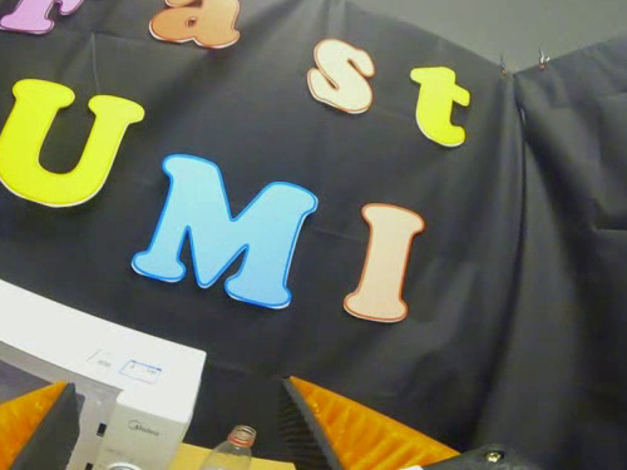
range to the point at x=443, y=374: 953mm
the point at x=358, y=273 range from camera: 920mm
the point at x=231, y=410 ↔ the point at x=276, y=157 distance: 649mm
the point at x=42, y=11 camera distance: 746mm
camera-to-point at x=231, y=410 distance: 805mm
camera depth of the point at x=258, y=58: 925mm
